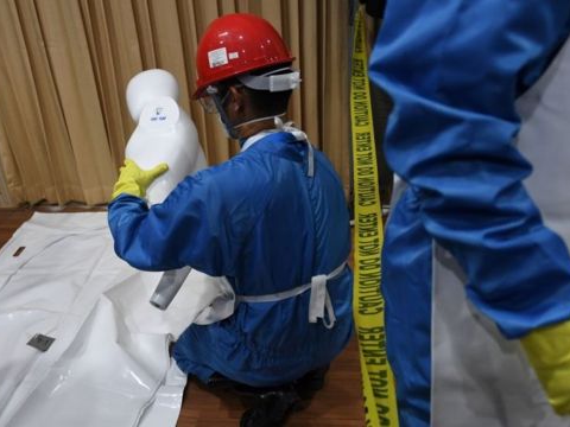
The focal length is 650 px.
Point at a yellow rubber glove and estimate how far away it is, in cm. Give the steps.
Location: (135, 178)
Edges: (113, 189), (168, 165)
Span in the image = sqrt((168 - 113)^2 + (189 - 165)^2) = 60 px
Physical span: about 17.2 cm
Depth = focal length * physical span / span in the image = 650 * 17.2 / 60 = 186.3 cm
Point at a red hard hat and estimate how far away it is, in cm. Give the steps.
Location: (238, 49)
Edges: (197, 64), (278, 33)
Span in the image = sqrt((278 - 197)^2 + (64 - 33)^2) = 87 px
Physical span: about 24.6 cm
Depth = focal length * physical span / span in the image = 650 * 24.6 / 87 = 183.8 cm
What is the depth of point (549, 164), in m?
1.129
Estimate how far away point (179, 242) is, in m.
1.709
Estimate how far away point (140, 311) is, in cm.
251.9
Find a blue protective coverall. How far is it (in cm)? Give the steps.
Location: (253, 257)
Edges: (220, 165), (291, 378)
Span in the image = sqrt((291 - 220)^2 + (378 - 165)^2) = 225 px
Physical span: about 62.4 cm
Depth = focal length * physical span / span in the image = 650 * 62.4 / 225 = 180.3 cm
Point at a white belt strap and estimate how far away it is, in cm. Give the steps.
Location: (314, 298)
Edges: (236, 299), (329, 297)
Span in the image = sqrt((329 - 236)^2 + (299 - 297)^2) = 93 px
Physical span: about 27.2 cm
Depth = focal length * physical span / span in the image = 650 * 27.2 / 93 = 190.1 cm
